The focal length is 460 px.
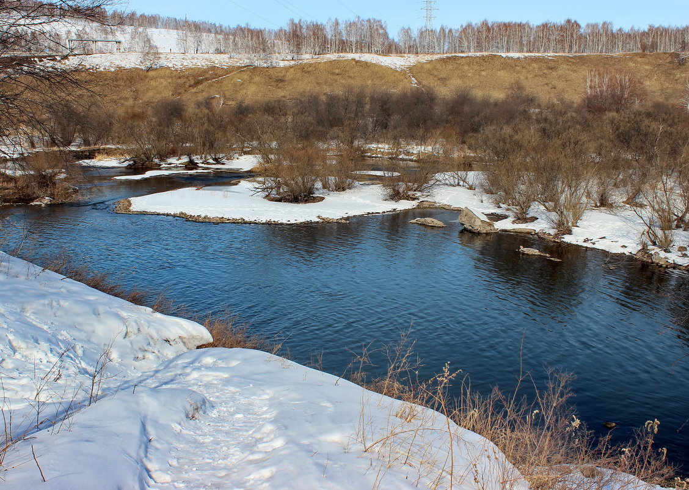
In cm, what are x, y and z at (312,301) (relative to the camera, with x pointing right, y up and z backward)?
(-129, -225, -1834)

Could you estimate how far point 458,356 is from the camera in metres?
14.3

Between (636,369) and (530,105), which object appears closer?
(636,369)

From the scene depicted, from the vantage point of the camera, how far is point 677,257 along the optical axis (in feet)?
80.4

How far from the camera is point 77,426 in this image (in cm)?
494

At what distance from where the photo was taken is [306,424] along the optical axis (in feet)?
19.5

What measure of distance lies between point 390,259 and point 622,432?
14.7 meters

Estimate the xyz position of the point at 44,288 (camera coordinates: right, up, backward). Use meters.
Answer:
(-6.12, -0.89, -9.34)

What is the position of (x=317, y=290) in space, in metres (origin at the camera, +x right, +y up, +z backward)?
(-1.14, -1.94, -19.59)

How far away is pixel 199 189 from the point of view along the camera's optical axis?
133 feet

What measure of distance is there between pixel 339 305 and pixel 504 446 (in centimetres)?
1155

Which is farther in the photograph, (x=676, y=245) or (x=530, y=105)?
(x=530, y=105)

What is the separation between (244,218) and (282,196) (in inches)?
272

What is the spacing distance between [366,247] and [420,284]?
6.47 m

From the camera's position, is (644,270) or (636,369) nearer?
(636,369)

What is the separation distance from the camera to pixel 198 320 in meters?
14.7

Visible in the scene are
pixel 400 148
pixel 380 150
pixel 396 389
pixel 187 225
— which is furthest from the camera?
pixel 380 150

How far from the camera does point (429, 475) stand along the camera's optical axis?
5.05m

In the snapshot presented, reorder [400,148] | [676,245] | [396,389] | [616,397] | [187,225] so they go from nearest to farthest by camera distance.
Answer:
[396,389] → [616,397] → [676,245] → [187,225] → [400,148]

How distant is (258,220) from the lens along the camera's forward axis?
32375 mm

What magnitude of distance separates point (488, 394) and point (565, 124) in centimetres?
4311

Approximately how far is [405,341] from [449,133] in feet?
152

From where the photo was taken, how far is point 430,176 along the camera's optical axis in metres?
41.5
